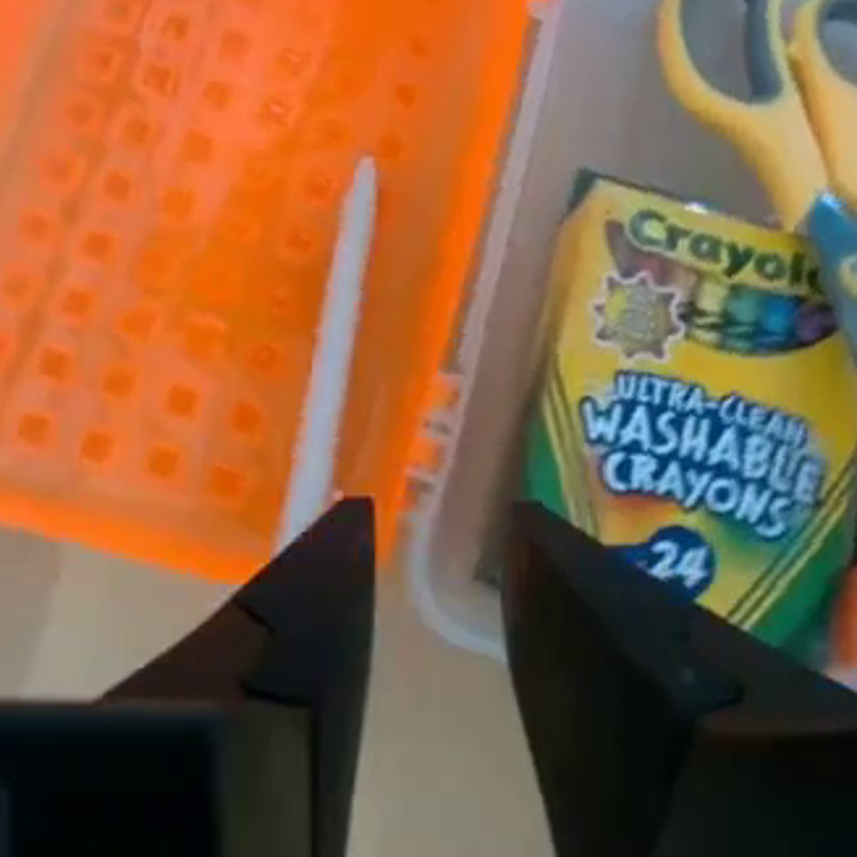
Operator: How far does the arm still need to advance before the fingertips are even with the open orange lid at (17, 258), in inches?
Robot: Approx. 5.1 in.
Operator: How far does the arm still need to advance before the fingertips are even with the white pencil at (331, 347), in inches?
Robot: Approx. 4.7 in.
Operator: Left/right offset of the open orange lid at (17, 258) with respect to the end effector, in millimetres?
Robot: Around 103 mm to the left.
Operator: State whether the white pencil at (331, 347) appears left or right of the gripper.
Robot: Left, that's it.
